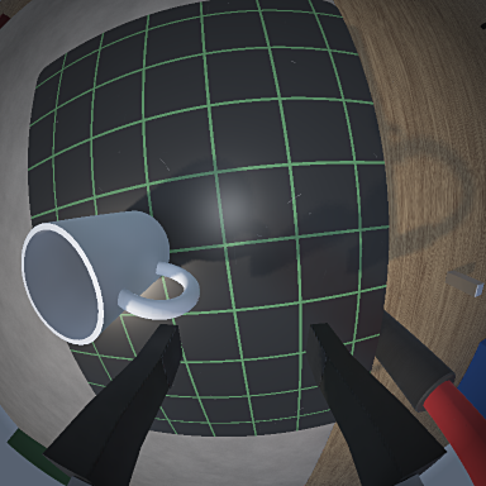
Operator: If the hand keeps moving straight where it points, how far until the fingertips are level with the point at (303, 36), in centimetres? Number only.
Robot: 7.3
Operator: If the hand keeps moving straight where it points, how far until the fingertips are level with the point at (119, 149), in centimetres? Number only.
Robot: 7.3
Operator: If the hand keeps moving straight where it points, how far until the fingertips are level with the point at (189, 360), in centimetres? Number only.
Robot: 7.0
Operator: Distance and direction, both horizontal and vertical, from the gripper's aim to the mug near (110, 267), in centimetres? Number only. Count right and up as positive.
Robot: (-6.3, 4.6)
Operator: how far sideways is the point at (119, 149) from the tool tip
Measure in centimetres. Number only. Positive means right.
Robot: -10.7
